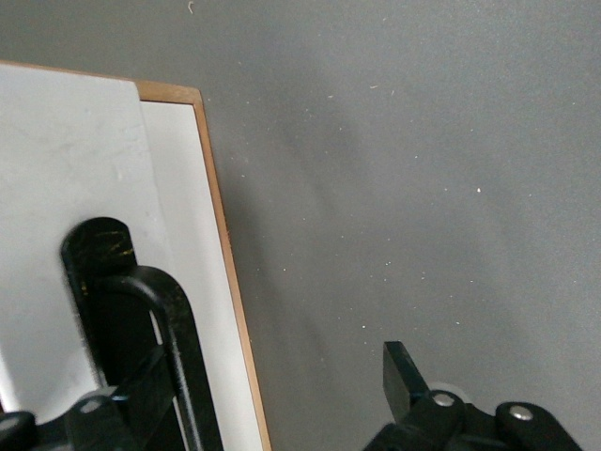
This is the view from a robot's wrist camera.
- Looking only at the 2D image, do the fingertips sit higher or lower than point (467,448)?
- higher
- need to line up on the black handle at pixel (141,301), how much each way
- left: 51 millimeters and up: 37 millimeters
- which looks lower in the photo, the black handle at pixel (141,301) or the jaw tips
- the jaw tips
